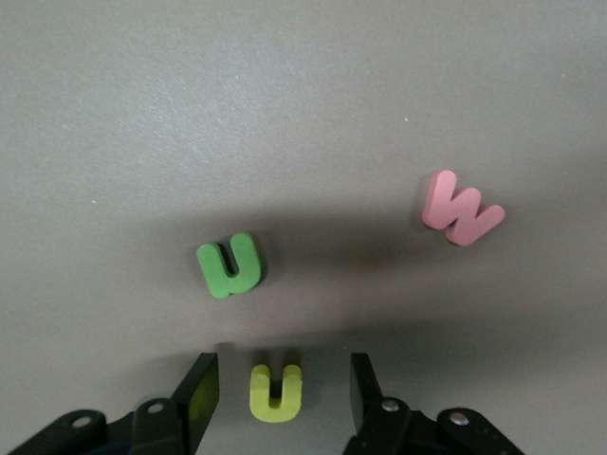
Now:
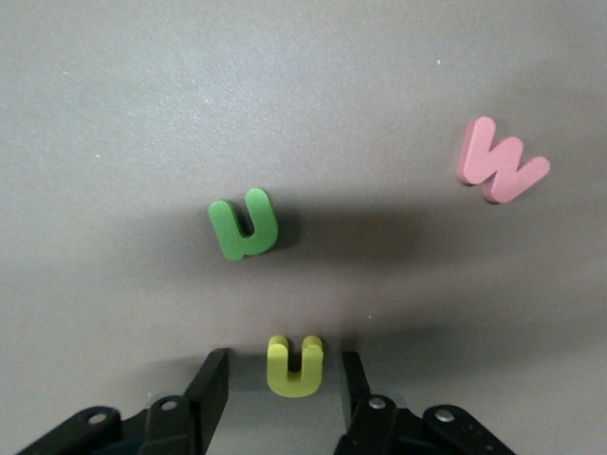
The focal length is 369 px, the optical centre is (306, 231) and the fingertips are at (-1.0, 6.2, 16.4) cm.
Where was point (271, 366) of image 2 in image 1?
[254, 394]
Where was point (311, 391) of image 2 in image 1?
[291, 417]
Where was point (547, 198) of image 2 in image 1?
[502, 242]
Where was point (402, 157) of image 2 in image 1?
[374, 202]
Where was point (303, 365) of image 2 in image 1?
[284, 392]
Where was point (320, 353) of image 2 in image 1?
[299, 381]
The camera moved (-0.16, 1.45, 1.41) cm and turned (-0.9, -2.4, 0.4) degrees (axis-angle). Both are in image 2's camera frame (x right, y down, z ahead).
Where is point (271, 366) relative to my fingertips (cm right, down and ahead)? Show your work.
Same point in image 1: (254, 394)
Lens distortion: small
Without the rotation = (254, 394) rotated by (0.9, 2.4, -0.4) degrees = (271, 387)
Shift in y = 387 - 366 = 21 px
Pixels from centre = 387 - 231 = 156 px
Depth = (focal length * move down - pixels from centre * move ahead) / shift = (369 * 1.45 - 156 * 1.41) / 21 = (535.05 - 219.96) / 21 = 315.09 / 21 = 15.0 cm
Right of the camera = (x - centre x) * depth / focal length = (271 - 306) * 15.0 / 369 = -1.4 cm
Down from the camera = (y - centre y) * depth / focal length = (366 - 231) * 15.0 / 369 = 5.5 cm
Offset = (right, down, depth) - fingertips = (-1.4, 5.5, 15.0) - (-1.0, 6.2, 16.4) = (-0.4, -0.7, -1.4) cm
If I closed now, would that point be between the fingertips? yes
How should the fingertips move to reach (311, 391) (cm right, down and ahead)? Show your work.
Same point in image 1: (291, 417)
Lens distortion: small
Without the rotation = (291, 417) rotated by (0.9, 2.4, -0.4) degrees = (308, 410)
Shift in y = 410 - 391 = 19 px
Pixels from centre = 410 - 231 = 179 px
Depth = (focal length * move down - pixels from centre * move ahead) / shift = (369 * 1.45 - 179 * 1.41) / 19 = (535.05 - 252.39) / 19 = 282.66 / 19 = 14.9 cm
Right of the camera = (x - centre x) * depth / focal length = (311 - 306) * 14.9 / 369 = 0.2 cm
Down from the camera = (y - centre y) * depth / focal length = (391 - 231) * 14.9 / 369 = 6.5 cm
Offset = (right, down, depth) - fingertips = (0.2, 6.5, 14.9) - (-1.0, 6.2, 16.4) = (1.2, 0.3, -1.5) cm
If I closed now, would that point be between the fingertips? yes
